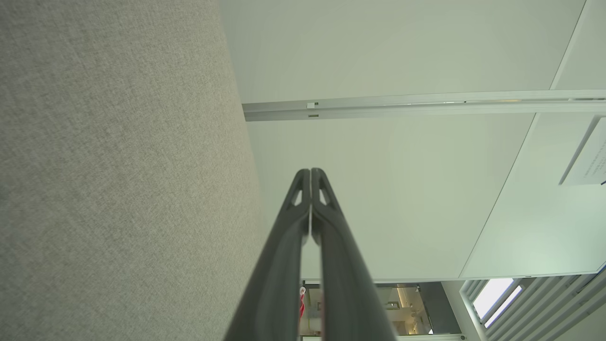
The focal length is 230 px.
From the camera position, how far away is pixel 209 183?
28.0 centimetres

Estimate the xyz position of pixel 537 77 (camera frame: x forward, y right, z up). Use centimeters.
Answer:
(69.7, 73.6, 26.0)

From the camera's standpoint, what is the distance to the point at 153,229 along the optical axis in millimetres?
189

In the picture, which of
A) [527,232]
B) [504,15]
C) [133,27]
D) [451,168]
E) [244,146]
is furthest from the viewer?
[527,232]

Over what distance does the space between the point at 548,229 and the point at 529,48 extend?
2.998ft

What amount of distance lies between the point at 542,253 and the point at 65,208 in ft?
5.764

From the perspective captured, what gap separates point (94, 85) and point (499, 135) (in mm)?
1071

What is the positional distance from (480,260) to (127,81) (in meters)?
1.569

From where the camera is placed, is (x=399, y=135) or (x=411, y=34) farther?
(x=399, y=135)

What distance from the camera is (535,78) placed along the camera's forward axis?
2.298 ft

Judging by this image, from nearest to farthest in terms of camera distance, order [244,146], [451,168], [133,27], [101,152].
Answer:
[101,152], [133,27], [244,146], [451,168]

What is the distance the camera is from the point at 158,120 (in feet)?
0.650

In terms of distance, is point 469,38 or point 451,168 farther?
point 451,168

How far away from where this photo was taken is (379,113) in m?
0.765

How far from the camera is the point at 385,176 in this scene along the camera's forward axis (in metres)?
0.913

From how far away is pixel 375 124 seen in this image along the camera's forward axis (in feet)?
2.627

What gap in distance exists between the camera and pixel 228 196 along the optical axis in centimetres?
33.3

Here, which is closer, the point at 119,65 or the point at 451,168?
the point at 119,65

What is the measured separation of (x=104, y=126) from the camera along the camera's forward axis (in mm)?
149

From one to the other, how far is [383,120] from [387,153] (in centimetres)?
13.7

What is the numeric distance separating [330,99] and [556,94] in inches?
29.10

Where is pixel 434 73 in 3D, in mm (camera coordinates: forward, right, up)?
(700, 397, 266)

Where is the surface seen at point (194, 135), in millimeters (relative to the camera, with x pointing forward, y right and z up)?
(252, -122, 27)
